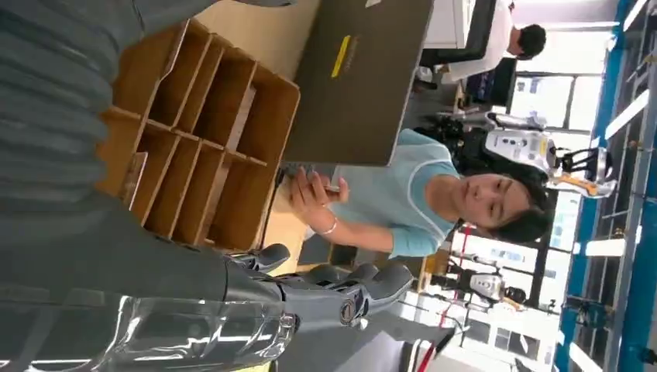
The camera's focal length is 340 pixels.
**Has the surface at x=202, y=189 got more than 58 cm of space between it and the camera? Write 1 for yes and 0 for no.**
0

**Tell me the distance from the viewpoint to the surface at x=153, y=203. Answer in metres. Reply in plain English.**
Looking through the camera, the surface at x=153, y=203 is about 0.320 m away.

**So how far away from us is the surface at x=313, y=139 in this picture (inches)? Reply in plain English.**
The camera sees the surface at x=313, y=139 at a depth of 20.0 in.

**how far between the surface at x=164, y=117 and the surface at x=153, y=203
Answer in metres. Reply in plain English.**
Straight-line distance, the surface at x=164, y=117 to the surface at x=153, y=203: 0.083 m.

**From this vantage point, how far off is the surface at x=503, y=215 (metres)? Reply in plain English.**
The distance from the camera to the surface at x=503, y=215 is 0.834 m.

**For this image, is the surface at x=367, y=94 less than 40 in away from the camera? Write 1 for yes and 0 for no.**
1

